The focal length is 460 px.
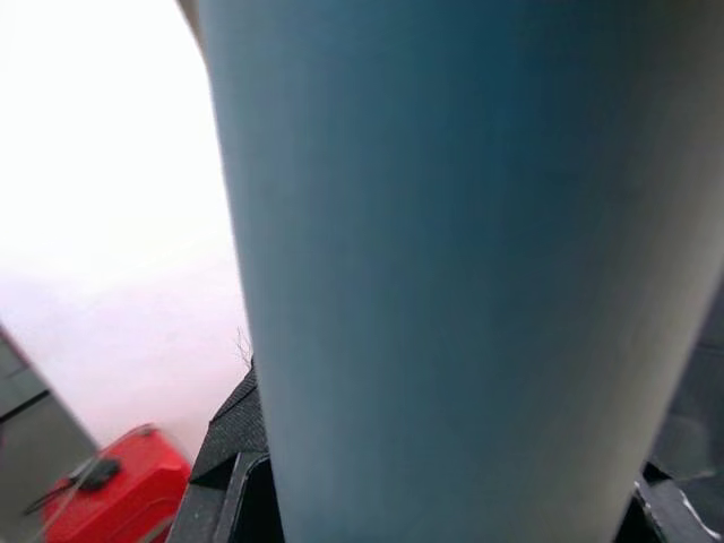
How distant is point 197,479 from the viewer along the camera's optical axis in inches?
2.50

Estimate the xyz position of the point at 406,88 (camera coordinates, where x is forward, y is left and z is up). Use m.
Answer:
(0.038, -0.004, 0.015)

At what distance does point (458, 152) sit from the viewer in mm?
39

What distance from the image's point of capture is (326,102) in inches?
1.60

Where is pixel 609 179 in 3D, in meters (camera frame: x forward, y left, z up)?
(0.040, -0.021, 0.008)

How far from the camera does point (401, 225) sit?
0.138ft

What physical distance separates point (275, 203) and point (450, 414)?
0.097 feet

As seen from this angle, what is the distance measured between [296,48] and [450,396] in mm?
38

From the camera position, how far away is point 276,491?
6.5 centimetres

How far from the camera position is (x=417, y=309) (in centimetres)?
4.5

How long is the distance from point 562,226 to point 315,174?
0.023m

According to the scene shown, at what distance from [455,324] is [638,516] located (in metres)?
0.044

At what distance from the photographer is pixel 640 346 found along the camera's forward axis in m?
0.049

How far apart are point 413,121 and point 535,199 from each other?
0.013 m

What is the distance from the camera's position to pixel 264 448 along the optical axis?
2.57 inches

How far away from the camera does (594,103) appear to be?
3.8 cm

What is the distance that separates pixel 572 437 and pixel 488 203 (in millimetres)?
31

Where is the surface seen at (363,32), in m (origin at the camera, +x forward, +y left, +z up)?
(0.038, 0.000, 0.019)
